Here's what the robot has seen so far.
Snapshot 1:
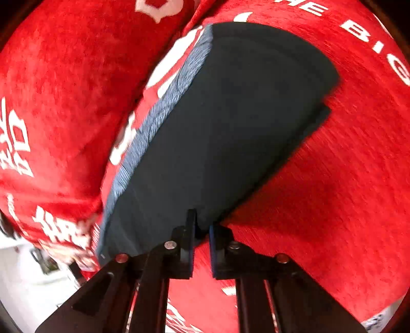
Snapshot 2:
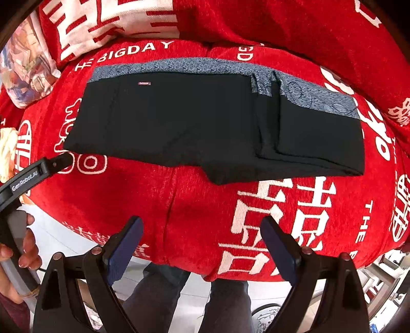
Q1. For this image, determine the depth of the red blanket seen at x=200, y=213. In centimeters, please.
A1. 24.9

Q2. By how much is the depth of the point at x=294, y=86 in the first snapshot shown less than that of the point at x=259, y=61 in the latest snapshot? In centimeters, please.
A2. 16.1

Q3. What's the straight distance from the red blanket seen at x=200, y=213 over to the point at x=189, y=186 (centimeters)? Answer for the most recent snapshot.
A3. 4.6

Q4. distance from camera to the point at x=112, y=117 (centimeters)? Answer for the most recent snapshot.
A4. 23.0

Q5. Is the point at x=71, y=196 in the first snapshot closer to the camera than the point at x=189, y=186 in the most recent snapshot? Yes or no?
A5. no

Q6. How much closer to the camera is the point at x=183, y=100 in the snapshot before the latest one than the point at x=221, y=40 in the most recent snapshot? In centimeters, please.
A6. 11.0

